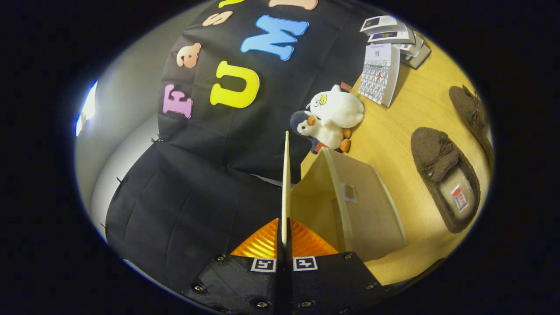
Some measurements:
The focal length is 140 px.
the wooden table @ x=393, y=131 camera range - 11.2 in
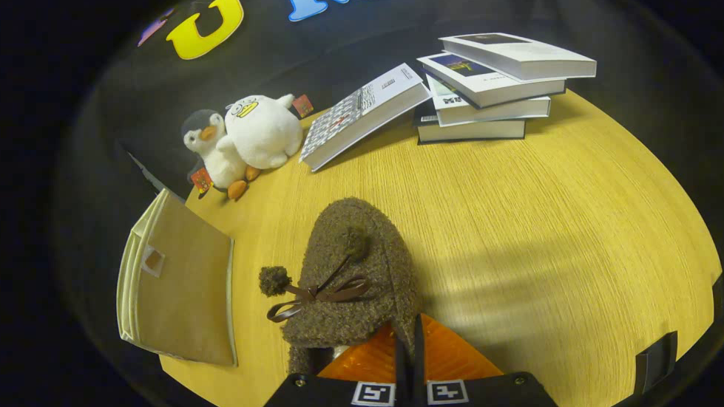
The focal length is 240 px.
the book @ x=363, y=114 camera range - 13.6 in
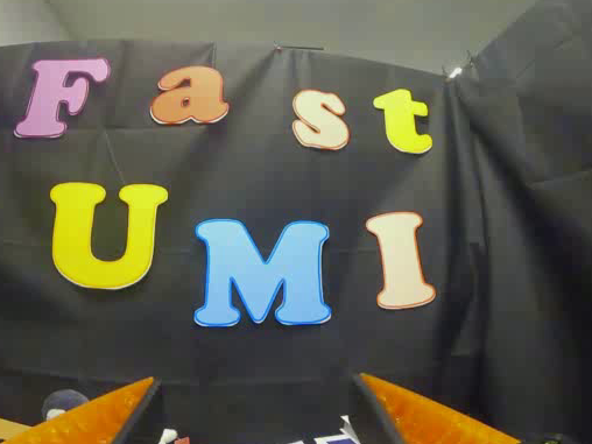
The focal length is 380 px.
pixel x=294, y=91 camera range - 45.6 in
